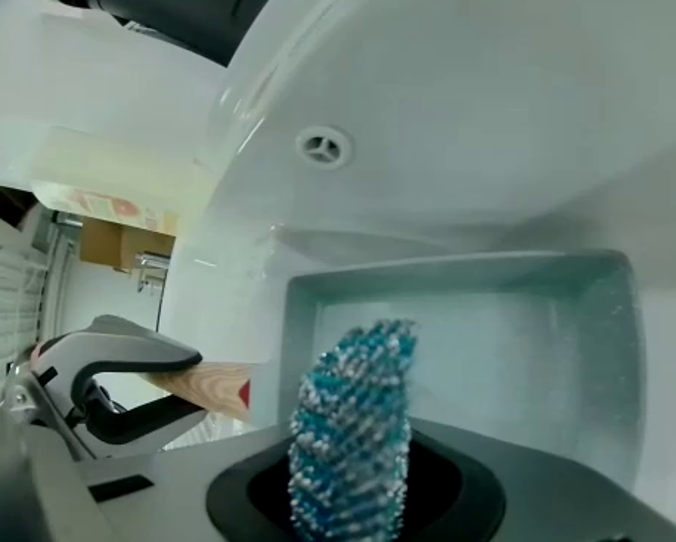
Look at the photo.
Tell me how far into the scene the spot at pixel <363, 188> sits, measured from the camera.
12.3 cm
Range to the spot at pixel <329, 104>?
8.2 cm
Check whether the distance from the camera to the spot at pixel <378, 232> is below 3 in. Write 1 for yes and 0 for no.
0
